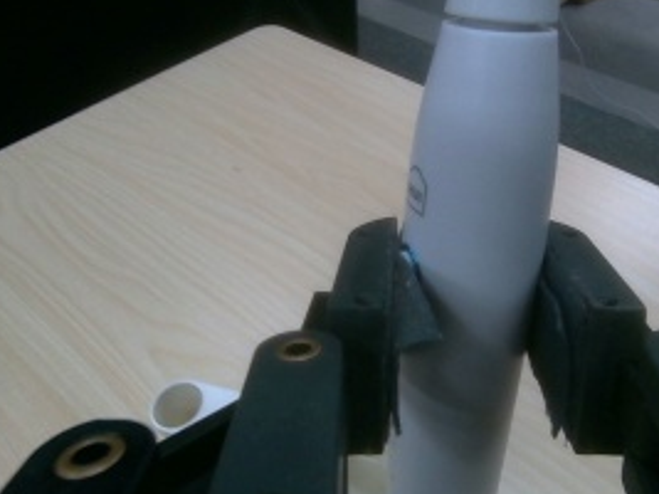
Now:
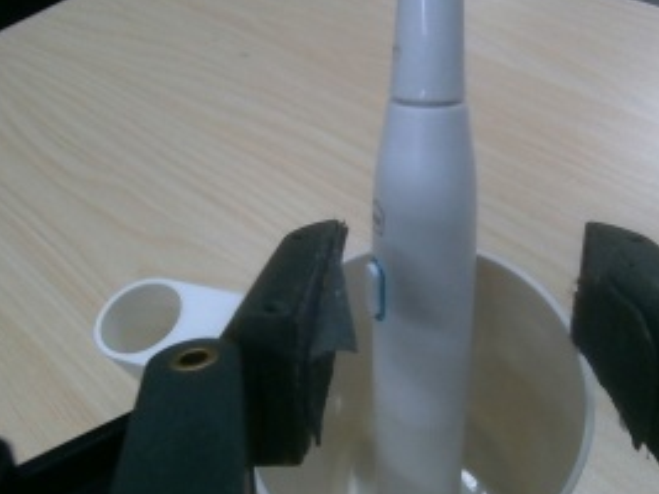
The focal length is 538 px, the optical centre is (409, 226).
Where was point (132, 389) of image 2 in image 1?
hidden
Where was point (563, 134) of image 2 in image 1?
hidden
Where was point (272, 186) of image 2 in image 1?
[255, 284]
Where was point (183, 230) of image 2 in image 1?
[185, 318]
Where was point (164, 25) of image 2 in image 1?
[171, 137]
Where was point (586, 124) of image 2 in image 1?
hidden
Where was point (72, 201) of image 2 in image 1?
[97, 289]
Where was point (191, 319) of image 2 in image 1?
[212, 405]
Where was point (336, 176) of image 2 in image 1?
[305, 278]
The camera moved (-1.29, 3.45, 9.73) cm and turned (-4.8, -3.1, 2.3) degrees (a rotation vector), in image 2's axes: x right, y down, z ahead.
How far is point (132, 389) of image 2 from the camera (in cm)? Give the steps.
Same point in image 1: hidden, so can't triangulate
Depth by eye ≈ 22.3 cm
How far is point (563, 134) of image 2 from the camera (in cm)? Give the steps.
Same point in image 1: hidden, so can't triangulate
Depth by eye ≈ 30.1 cm
